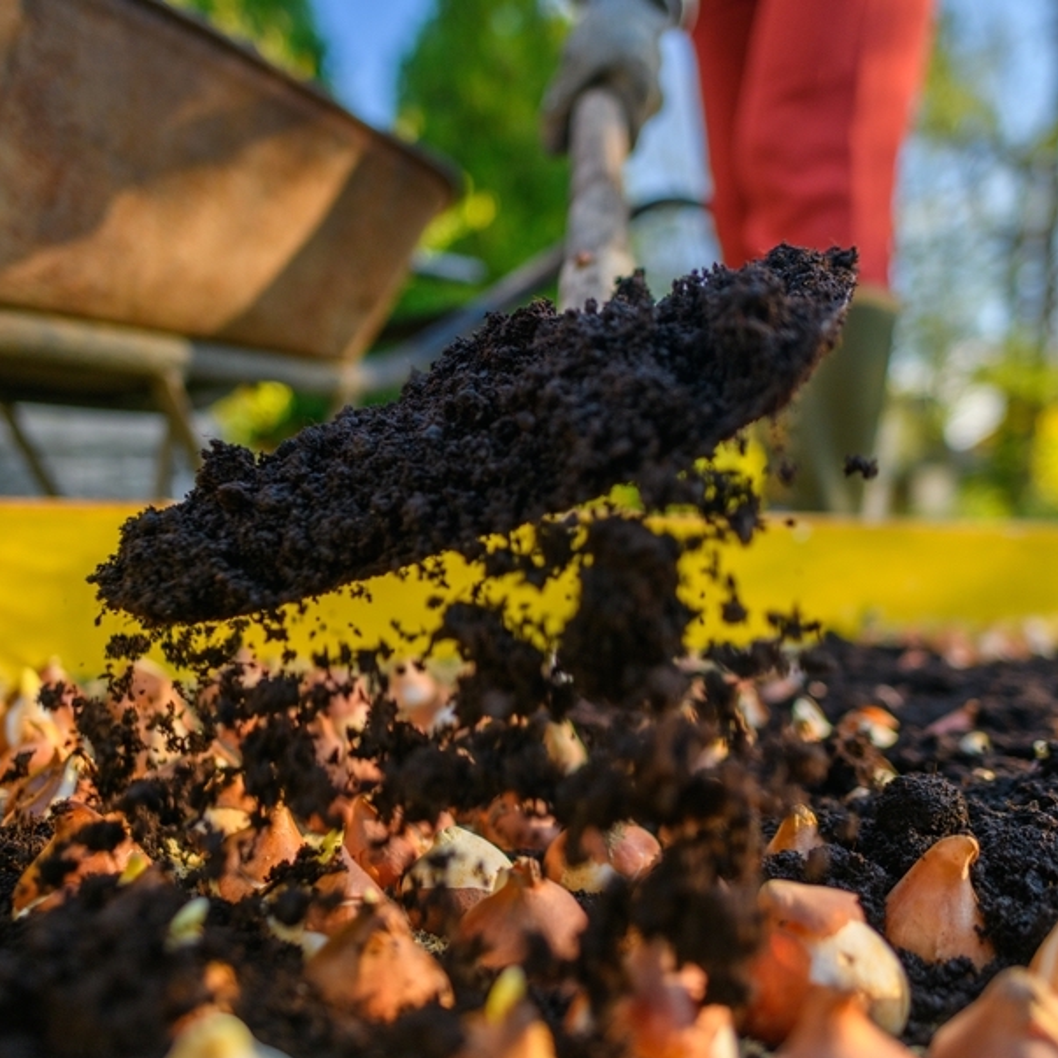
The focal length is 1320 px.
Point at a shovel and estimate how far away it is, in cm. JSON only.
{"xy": [500, 421], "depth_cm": 45.6}
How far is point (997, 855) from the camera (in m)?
0.470
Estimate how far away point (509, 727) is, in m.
0.422
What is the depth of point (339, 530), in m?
0.450
